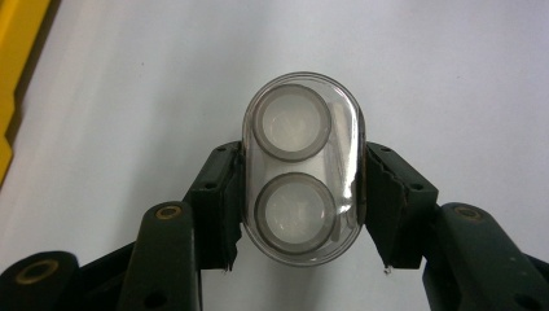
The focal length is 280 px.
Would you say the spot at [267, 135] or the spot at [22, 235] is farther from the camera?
spot at [22, 235]
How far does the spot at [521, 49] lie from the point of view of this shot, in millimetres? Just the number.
149
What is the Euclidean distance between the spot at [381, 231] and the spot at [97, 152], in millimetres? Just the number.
153
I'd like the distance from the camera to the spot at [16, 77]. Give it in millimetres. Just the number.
154
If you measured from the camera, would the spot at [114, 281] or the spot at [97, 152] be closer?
spot at [114, 281]
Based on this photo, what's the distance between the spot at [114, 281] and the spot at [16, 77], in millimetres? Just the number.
159
